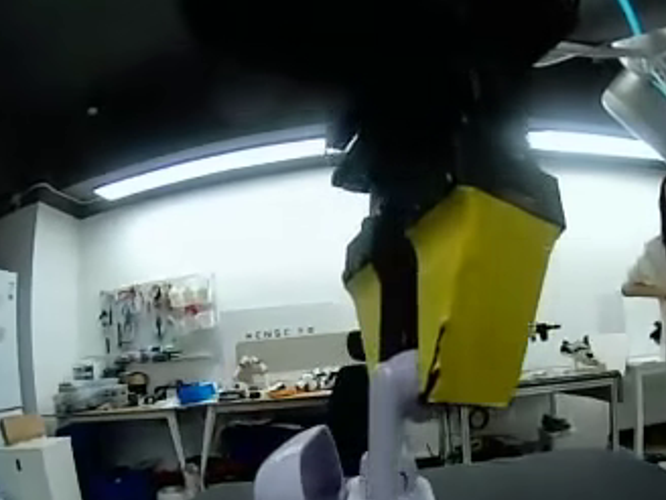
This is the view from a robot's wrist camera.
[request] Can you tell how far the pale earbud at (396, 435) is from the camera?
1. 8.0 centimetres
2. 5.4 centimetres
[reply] 1
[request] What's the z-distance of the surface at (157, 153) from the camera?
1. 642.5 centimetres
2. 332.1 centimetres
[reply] 2
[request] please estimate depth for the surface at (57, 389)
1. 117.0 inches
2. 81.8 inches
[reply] 1
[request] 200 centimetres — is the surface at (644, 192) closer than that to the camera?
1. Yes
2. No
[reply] 2
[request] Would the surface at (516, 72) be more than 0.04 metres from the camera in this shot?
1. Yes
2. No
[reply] 1
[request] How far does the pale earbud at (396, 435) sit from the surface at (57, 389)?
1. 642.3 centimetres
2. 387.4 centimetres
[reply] 2
